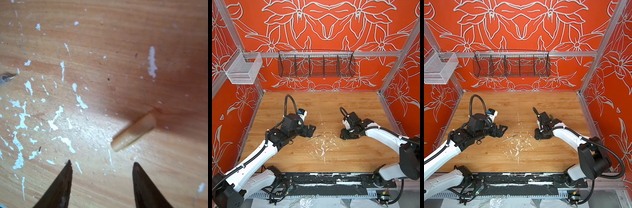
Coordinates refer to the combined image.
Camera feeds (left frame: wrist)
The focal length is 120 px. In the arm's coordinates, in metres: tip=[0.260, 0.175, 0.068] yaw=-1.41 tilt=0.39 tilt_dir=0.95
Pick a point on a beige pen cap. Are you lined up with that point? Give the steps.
Beige pen cap: pixel (134, 132)
Going straight down, the gripper lands at: (113, 137)
Offset right in the image ≈ 0.025 m
Offset up in the image ≈ 0.011 m
Image right, in the arm's axes = (cos(yaw), sin(yaw)) = (cos(-1.41), sin(-1.41)) = (0.160, -0.987)
Image up, in the arm's axes = (-sin(yaw), cos(yaw)) = (0.987, 0.160)
Move = offset right · image right + offset up · image up = 0.025 · (0.160, -0.987) + 0.011 · (0.987, 0.160) = (0.015, -0.023) m
Goal = tip + move = (0.260, 0.175) + (0.015, -0.023) = (0.275, 0.152) m
Length of the move = √(0.015² + (-0.023)²) = 0.027 m
Lined up (within 0.02 m)? 0.027 ≥ 0.02, so no
